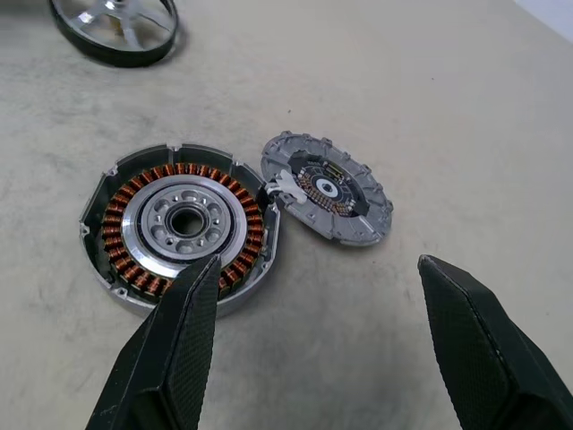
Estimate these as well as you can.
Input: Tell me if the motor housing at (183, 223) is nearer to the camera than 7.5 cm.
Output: No
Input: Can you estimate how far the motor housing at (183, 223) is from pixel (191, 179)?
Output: Around 2.2 cm
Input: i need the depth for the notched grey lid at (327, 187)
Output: Around 20.6 cm
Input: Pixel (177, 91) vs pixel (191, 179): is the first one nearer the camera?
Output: No
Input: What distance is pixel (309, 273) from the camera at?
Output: Around 18.4 cm
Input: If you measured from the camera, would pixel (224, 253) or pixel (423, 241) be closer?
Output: Pixel (224, 253)
